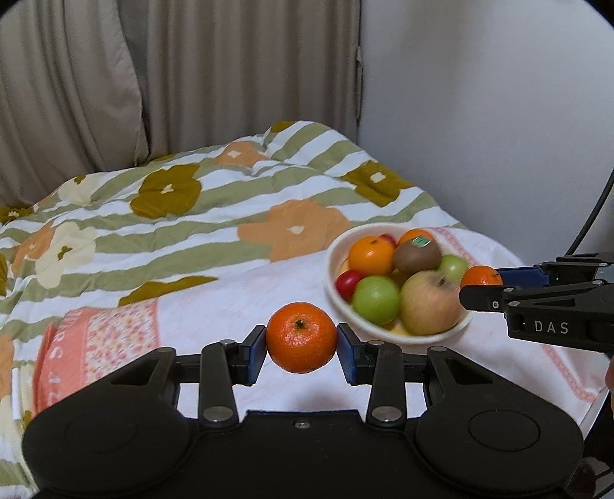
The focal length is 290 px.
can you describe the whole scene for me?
a black gripper at the bottom of the view has a round orange fruit between its fingers, and another black gripper on the right is by a smaller orange piece. a pale bowl full of fruit sits on a cloth with green stripes and flowers. behind it are grey curtains and a plain grey wall.

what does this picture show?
it shows a black gripper in front of a surface covered with a patterned cloth, with a bowl of mixed fruit and a second robot gripper on the right.

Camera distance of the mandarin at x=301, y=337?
Approx. 0.134 m

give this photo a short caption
a robot gripper reaches over a patterned cloth toward a bowl of fruit.

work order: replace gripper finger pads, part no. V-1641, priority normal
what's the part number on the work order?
V-1641

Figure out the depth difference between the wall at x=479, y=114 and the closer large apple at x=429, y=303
Approx. 0.456 m

